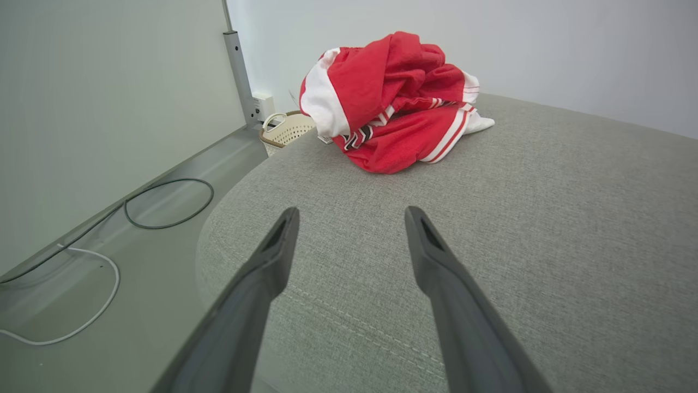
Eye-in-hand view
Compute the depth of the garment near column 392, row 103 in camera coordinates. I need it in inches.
about 10.0in
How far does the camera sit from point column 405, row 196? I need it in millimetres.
about 246mm
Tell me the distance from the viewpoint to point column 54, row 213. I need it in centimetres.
about 55.0cm
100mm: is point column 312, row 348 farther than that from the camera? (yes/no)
yes
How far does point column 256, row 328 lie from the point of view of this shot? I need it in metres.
about 0.069m
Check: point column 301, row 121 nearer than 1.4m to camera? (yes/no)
yes
